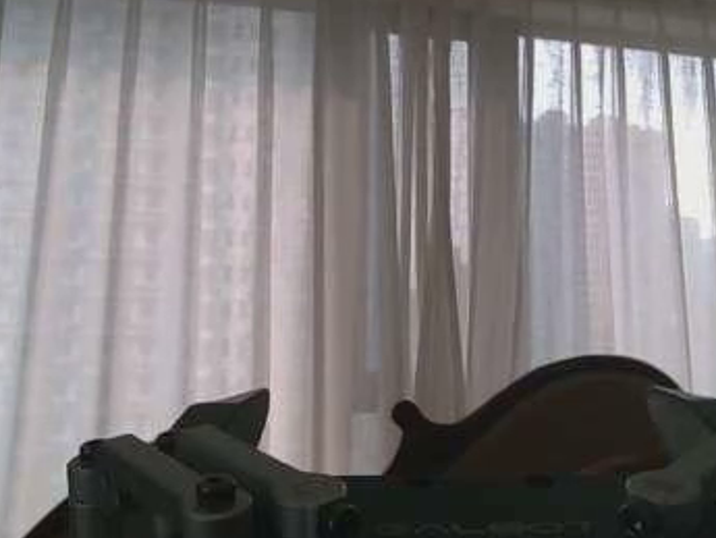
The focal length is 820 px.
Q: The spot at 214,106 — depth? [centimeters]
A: Estimated at 250.4 cm.
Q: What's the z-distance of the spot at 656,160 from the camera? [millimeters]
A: Looks like 2806 mm.
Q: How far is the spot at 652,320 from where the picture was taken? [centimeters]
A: I'd say 274.0 cm.
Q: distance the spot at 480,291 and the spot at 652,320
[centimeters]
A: The distance is about 62.6 cm.
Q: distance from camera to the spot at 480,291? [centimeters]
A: It's roughly 263.6 cm from the lens.
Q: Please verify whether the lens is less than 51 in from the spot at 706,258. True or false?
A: False.
